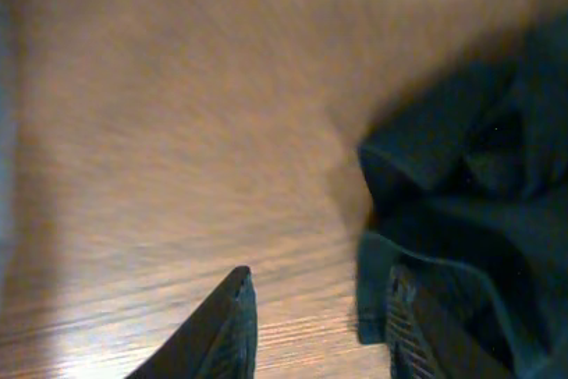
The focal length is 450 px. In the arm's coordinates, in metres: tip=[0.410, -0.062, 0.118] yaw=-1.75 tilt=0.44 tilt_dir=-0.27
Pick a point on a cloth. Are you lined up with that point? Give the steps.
Cloth: pixel (524, 134)
Going straight down, the gripper lands at: (312, 192)
Error right in the image ~ 0.097 m
Error up in the image ~ 0.030 m
Image right, in the arm's axes = (cos(yaw), sin(yaw)) = (cos(-1.75), sin(-1.75)) = (-0.178, -0.984)
Image up, in the arm's axes = (-sin(yaw), cos(yaw)) = (0.984, -0.178)
Move = error right * image right + error up * image up = 0.097 * (-0.178, -0.984) + 0.030 * (0.984, -0.178) = (0.012, -0.101) m
New position = tip + move = (0.410, -0.062) + (0.012, -0.101) = (0.422, -0.163) m
Distance to move = sqrt(0.012**2 + (-0.101)**2) = 0.102 m
Lined up (within 0.02 m)? 0.102 >= 0.02, so no
